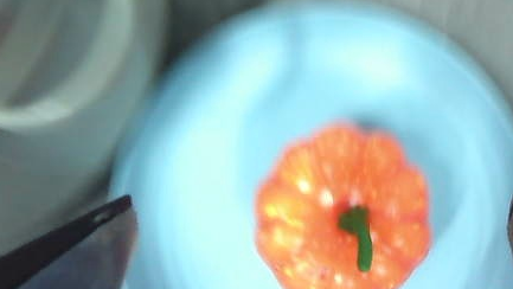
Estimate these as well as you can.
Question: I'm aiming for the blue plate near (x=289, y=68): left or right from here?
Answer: left

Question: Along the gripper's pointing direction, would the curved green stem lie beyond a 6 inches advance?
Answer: No.

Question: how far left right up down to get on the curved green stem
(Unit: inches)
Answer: right by 0.5; down by 1.9

